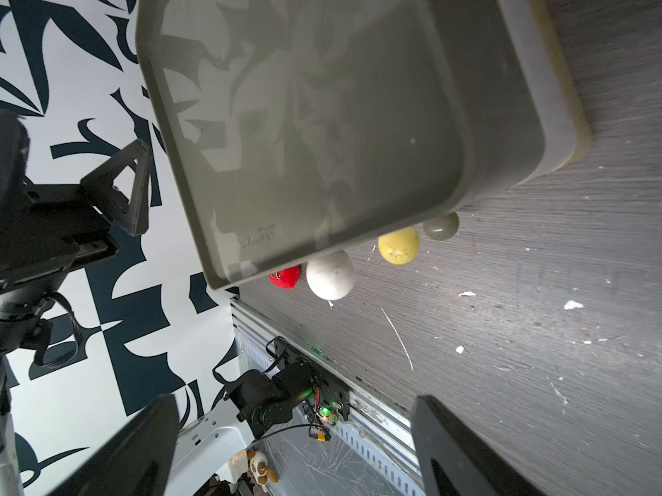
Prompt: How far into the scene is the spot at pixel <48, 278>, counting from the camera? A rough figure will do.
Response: It's about 179 millimeters away.

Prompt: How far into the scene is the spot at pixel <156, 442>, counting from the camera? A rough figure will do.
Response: It's about 70 millimeters away.

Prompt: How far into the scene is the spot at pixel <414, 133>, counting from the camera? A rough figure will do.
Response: It's about 81 millimeters away.

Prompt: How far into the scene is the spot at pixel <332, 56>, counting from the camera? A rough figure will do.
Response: It's about 96 millimeters away.

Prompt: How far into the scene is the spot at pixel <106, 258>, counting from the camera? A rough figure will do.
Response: It's about 224 millimeters away.

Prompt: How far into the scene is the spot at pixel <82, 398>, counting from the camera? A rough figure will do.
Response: It's about 510 millimeters away.

